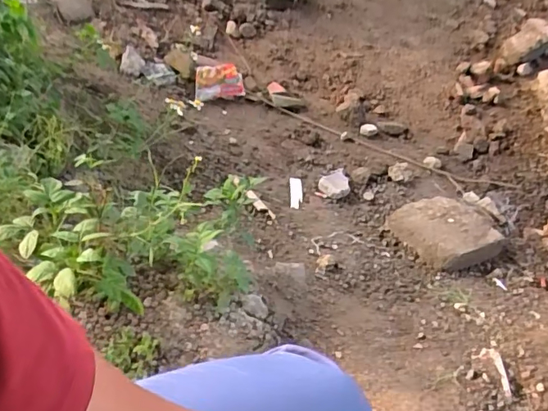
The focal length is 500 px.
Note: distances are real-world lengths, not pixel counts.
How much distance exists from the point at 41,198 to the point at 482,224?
967 mm

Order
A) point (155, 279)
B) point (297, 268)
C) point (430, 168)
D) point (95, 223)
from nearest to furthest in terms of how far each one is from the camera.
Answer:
point (95, 223) → point (155, 279) → point (297, 268) → point (430, 168)

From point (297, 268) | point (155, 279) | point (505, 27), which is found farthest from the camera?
point (505, 27)

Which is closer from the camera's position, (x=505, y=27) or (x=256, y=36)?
(x=256, y=36)

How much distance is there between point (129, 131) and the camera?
1200mm

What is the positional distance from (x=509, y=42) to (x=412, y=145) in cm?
81.1

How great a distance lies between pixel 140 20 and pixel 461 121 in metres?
1.093

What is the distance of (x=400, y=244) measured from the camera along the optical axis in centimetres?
116.6

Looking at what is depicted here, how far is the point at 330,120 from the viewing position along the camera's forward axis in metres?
1.539

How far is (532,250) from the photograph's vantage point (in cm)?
122.4

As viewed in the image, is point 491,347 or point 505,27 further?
point 505,27

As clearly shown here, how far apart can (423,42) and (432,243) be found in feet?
3.765

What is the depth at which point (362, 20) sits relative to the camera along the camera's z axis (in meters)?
1.952

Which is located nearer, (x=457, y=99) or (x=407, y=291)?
(x=407, y=291)

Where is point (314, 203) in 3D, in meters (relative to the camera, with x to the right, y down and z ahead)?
(0.105, -0.005, 1.268)

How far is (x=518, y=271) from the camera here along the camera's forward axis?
1.154 meters

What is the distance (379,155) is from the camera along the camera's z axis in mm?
1463

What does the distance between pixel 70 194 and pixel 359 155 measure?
93.0 centimetres

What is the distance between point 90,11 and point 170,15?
0.300 meters

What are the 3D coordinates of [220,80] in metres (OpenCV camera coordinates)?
(-0.157, -0.369, 1.467)

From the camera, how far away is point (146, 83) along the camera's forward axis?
4.606 feet

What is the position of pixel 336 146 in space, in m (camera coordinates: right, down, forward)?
(0.184, -0.173, 1.464)

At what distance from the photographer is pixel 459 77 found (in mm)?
1819
